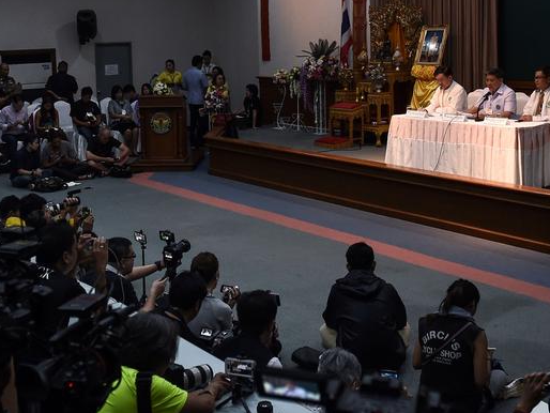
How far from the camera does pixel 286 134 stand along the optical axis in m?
12.2

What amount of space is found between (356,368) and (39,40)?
1171 cm

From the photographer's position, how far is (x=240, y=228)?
8.28 m

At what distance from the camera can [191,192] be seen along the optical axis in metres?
10.1

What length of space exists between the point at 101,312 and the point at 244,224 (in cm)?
605

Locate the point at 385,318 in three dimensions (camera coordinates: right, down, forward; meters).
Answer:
(0.58, 0.58, 4.59)

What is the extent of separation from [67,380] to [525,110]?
7.13m

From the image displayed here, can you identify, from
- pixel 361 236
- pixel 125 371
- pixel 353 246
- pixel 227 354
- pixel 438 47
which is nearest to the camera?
pixel 125 371

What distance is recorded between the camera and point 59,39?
14.1 m

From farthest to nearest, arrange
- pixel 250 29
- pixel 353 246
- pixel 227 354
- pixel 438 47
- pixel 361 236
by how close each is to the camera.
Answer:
pixel 250 29
pixel 438 47
pixel 361 236
pixel 353 246
pixel 227 354

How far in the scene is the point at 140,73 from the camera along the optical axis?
49.4 feet

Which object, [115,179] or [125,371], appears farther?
[115,179]

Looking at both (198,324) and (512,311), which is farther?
(512,311)

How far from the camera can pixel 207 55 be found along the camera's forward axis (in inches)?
539

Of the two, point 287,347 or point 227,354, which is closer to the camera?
point 227,354

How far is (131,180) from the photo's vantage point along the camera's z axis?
35.8 ft

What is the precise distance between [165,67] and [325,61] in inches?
161

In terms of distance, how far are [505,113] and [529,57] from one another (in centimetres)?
209

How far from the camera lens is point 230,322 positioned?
14.7 ft

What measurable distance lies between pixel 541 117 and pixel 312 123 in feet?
16.3

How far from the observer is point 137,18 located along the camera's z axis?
48.9 feet

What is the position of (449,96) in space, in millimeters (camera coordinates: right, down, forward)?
(1848, -1158, 9333)

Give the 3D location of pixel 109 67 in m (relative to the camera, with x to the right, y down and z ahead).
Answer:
(-2.74, -2.29, 14.73)
